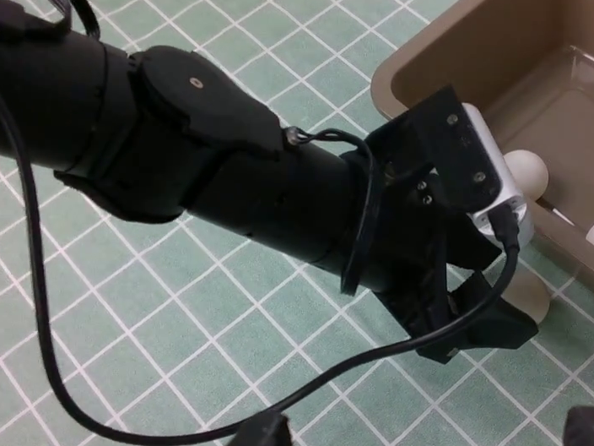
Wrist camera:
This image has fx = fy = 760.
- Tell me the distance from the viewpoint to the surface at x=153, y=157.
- 325 mm
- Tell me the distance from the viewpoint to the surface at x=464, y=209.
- 365 mm
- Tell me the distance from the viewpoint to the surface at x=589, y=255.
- 425 mm
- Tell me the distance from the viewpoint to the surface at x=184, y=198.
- 346 mm
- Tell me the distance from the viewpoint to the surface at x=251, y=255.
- 586 mm
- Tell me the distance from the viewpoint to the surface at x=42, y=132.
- 304 mm
